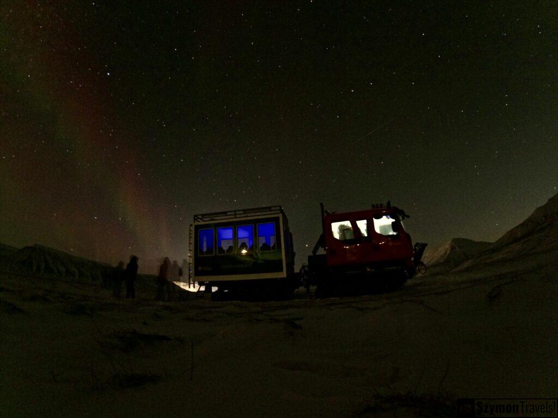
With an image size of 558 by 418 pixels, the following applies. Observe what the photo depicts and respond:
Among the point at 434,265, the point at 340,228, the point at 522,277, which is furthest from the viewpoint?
the point at 434,265

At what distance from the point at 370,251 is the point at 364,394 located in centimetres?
807

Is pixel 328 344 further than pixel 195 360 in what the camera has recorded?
Yes

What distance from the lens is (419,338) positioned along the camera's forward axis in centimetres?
305

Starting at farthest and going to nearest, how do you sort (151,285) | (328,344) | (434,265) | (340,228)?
1. (151,285)
2. (434,265)
3. (340,228)
4. (328,344)

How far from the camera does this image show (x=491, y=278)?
653cm

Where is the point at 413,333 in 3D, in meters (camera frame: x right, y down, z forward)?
(1.54, 1.43, 3.22)

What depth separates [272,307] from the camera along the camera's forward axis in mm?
7664

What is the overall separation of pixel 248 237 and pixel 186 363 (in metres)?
9.24

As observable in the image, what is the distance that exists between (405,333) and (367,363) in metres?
1.10

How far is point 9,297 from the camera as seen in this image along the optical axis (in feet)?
18.0

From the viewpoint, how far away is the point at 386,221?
973cm

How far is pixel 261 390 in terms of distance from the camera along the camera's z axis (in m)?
1.86

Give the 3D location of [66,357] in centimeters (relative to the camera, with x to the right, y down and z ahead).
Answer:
(-200, 140, 265)

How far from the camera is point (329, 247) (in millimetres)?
9883

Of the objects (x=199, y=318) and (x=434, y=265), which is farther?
(x=434, y=265)

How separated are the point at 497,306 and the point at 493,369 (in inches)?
93.6

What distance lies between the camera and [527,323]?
302 centimetres

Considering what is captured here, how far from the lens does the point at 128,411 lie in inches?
63.0

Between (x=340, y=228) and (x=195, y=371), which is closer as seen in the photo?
(x=195, y=371)

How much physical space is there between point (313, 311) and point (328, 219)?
16.2 ft

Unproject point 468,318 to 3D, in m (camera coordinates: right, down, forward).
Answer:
(2.39, 1.38, 3.53)

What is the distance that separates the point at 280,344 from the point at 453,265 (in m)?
25.7
